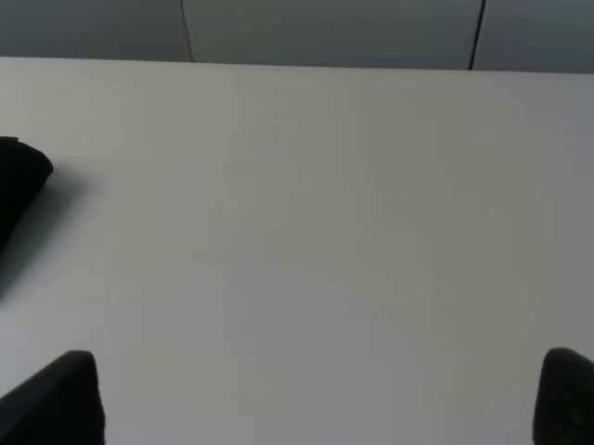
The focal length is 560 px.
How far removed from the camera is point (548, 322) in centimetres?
42.7

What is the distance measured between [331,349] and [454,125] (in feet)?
0.969

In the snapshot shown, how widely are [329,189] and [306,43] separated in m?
0.298

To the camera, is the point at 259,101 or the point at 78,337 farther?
the point at 259,101

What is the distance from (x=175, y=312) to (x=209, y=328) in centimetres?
3.1

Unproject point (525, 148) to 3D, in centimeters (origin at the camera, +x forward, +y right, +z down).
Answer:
(56.3, 22.4, -7.5)

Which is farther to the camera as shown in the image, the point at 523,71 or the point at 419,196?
the point at 523,71

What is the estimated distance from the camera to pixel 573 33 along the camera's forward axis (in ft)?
2.266

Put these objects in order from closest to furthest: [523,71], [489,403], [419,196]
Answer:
[489,403] < [419,196] < [523,71]

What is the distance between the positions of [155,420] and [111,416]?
0.030 meters

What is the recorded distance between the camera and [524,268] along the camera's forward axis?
462 mm

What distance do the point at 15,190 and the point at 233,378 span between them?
0.257 m

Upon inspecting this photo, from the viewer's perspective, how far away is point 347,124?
59.4cm

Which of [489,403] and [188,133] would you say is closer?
[489,403]

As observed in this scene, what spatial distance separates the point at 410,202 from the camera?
516 millimetres

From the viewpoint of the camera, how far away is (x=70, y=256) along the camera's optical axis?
48.1 cm

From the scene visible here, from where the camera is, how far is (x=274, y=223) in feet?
1.643

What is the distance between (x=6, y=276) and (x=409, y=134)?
0.396 meters

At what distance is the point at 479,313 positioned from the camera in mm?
435

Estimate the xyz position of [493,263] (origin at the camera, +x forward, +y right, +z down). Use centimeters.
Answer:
(46.6, 15.9, 3.2)

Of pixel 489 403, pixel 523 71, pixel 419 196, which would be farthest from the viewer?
pixel 523 71

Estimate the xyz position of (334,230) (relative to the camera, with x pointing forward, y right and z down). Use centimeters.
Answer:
(49.6, 3.1, 0.5)

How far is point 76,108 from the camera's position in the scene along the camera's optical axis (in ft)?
2.049
